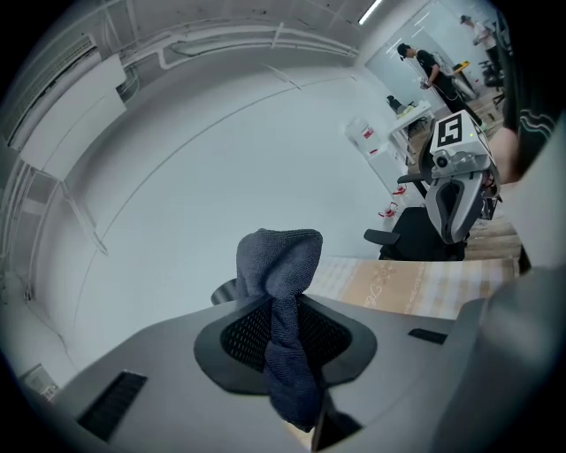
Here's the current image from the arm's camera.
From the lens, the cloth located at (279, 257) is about 10.0 cm away.
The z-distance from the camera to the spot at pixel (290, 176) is 104.8 cm.
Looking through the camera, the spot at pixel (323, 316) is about 7.1 cm away.
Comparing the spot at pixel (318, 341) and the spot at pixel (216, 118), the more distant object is the spot at pixel (216, 118).
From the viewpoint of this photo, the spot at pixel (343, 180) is 123.2 cm away.
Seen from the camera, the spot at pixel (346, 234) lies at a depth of 113.8 cm.
